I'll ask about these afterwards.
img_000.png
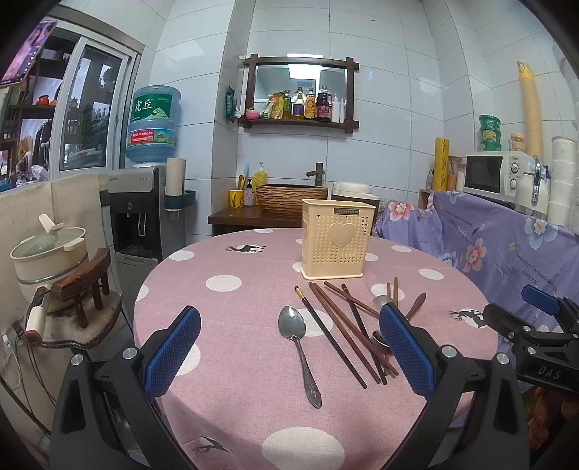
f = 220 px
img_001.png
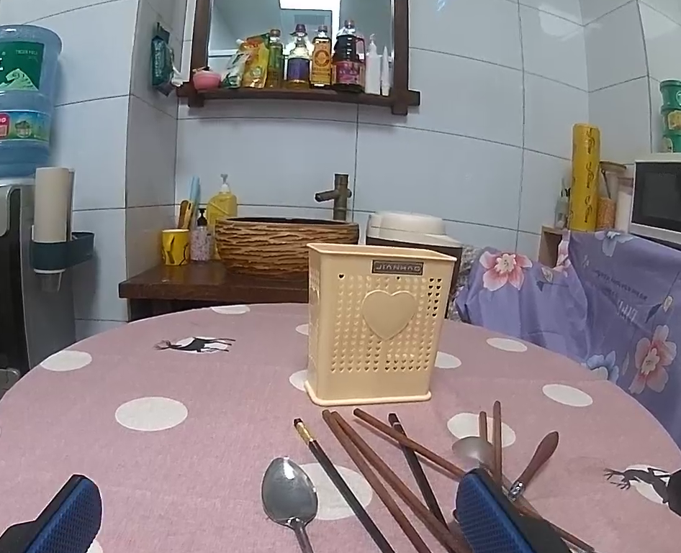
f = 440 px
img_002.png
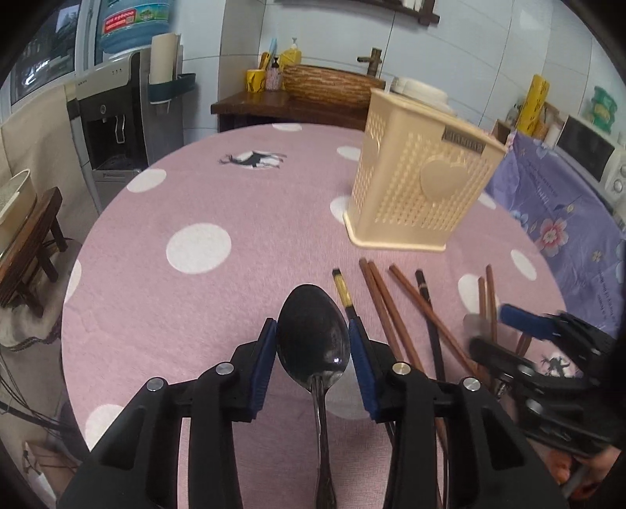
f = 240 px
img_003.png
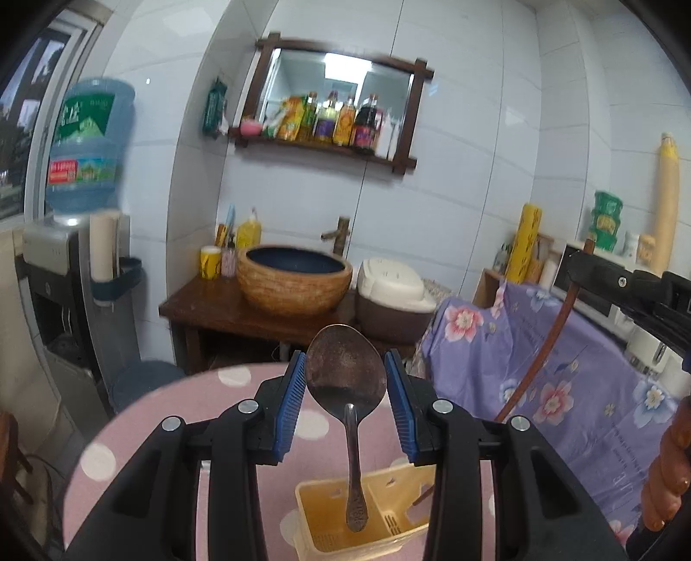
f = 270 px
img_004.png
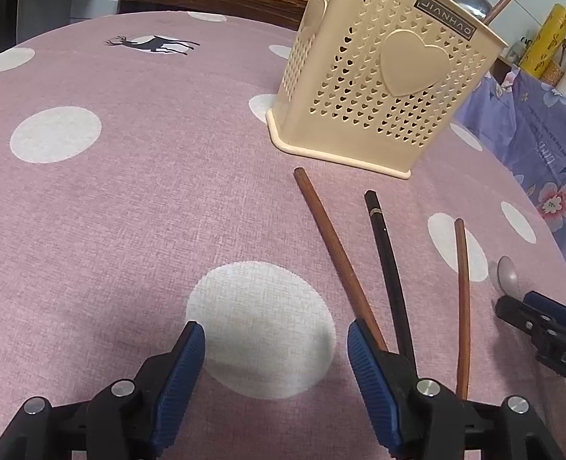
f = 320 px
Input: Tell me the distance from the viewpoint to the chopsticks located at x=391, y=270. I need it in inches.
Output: 7.3 inches
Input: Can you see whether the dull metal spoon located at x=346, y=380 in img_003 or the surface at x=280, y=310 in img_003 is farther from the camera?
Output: The surface at x=280, y=310 in img_003
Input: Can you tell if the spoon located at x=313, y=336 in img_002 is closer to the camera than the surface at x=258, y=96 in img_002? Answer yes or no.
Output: Yes
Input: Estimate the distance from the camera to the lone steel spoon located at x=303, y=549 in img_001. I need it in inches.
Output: 8.8 inches
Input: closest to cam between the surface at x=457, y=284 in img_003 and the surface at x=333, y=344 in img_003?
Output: The surface at x=333, y=344 in img_003
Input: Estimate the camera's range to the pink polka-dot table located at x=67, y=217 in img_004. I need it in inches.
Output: 5.4 inches
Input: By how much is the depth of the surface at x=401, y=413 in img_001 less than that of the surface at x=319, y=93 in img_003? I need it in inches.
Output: 18.1 inches
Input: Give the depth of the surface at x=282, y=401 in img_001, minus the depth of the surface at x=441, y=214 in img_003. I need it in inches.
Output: -26.5 inches
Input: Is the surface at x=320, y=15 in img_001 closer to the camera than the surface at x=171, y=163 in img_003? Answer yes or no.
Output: No
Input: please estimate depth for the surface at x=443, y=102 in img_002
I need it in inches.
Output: 21.1 inches
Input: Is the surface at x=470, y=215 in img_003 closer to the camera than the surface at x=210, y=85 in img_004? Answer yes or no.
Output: No
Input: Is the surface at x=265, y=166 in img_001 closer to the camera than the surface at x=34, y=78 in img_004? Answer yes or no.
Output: No
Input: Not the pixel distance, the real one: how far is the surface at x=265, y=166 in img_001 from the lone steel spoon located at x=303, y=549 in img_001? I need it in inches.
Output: 51.8 inches
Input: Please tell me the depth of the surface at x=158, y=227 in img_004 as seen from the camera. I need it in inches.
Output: 6.1 inches
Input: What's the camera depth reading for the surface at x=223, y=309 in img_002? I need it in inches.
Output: 7.3 inches
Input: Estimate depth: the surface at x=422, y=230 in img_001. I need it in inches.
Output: 38.7 inches
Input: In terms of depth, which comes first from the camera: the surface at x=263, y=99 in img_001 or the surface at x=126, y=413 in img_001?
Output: The surface at x=126, y=413 in img_001
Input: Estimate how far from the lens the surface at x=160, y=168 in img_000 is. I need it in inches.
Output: 31.4 inches
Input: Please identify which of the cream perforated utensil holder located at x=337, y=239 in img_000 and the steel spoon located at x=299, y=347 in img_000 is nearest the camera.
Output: The steel spoon
